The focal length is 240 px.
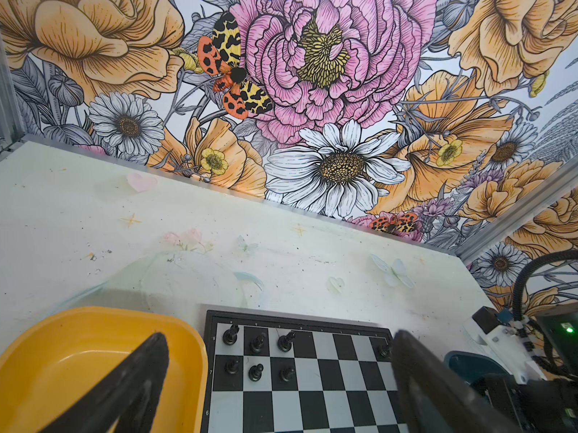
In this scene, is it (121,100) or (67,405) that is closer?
(67,405)

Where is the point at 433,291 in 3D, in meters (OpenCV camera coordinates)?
(0.359, 0.173, 0.622)

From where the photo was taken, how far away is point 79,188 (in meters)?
0.392

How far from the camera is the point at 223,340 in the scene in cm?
31.3

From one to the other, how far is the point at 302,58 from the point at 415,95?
0.789ft

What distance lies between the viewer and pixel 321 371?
0.341 m

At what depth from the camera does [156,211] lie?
0.427 m

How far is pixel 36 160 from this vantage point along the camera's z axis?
390mm

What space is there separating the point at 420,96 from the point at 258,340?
1.670 feet

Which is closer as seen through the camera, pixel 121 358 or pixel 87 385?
pixel 87 385

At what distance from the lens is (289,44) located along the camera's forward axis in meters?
0.402

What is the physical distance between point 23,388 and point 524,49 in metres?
0.837

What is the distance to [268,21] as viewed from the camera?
0.378 metres

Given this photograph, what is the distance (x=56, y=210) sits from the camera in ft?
1.157

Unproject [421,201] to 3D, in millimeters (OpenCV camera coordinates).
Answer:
(361, -41, 679)

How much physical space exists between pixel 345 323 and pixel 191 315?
0.857ft
